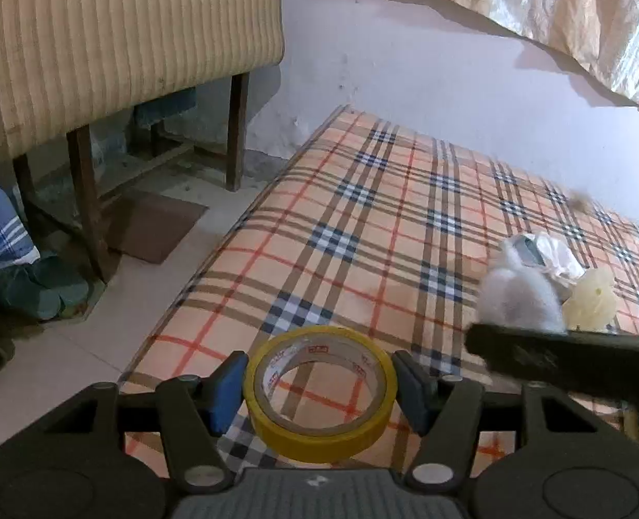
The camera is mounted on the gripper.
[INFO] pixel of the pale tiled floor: x=78, y=359
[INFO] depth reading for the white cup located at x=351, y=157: white cup not found
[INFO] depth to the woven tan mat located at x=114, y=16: 45.9 cm
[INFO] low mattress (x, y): x=374, y=239
